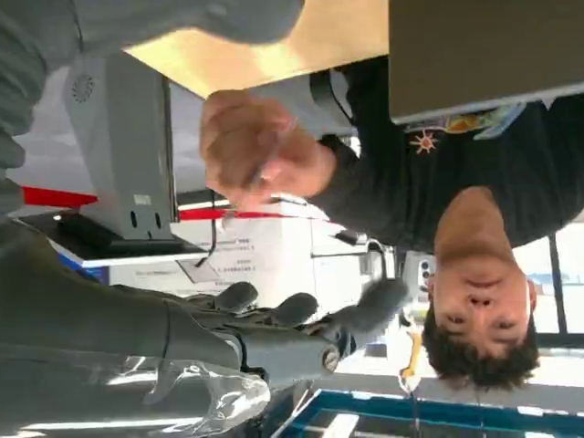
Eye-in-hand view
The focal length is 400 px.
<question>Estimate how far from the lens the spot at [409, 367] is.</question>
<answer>176.5 cm</answer>
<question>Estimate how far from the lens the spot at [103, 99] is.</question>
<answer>116.7 cm</answer>
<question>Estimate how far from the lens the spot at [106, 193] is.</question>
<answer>115.3 cm</answer>
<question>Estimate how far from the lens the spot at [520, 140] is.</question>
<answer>66.7 cm</answer>
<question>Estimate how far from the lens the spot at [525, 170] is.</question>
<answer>66.9 cm</answer>
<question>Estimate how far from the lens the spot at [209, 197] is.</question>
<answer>547.8 cm</answer>
